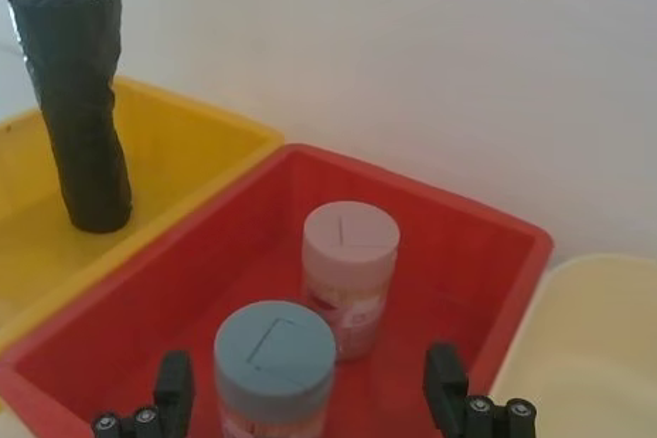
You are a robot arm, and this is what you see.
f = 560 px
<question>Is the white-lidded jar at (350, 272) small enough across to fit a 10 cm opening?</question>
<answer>Yes</answer>
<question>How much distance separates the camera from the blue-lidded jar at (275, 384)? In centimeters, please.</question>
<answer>21.1 cm</answer>
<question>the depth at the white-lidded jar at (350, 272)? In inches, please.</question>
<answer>10.8 in</answer>
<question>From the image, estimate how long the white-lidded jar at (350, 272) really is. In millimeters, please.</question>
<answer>85 mm</answer>
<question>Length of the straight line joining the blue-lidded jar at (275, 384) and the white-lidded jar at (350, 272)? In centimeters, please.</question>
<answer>8.3 cm</answer>
